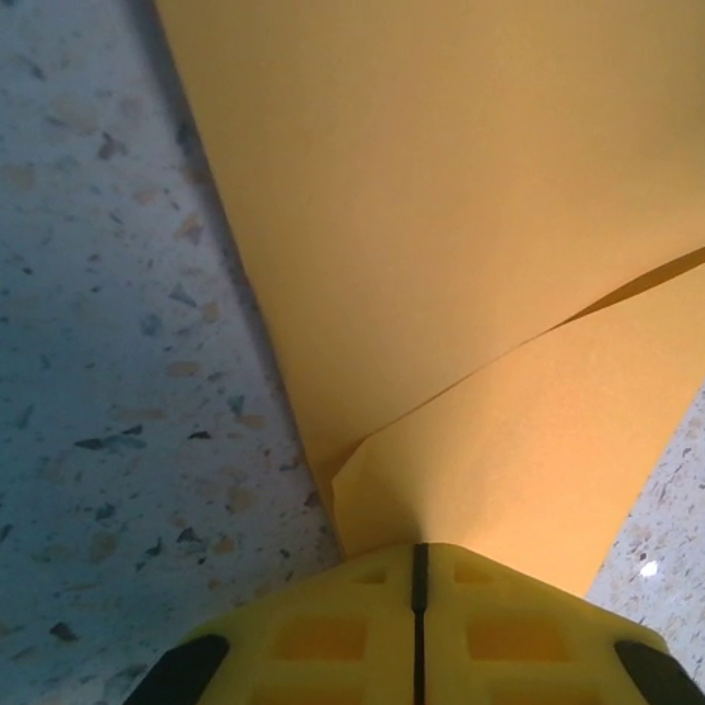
Q1. What is the vertical displacement of the paper near (447, 173) from the gripper axis in the gripper's own frame?
A1. 6.1 cm up

Q2. lateral offset of the paper near (447, 173) from the end effector's fingertips.
A2. 0.3 cm to the right

Q3. Approach-axis distance from fingertips to the paper near (447, 173), please.
A3. 0.7 cm

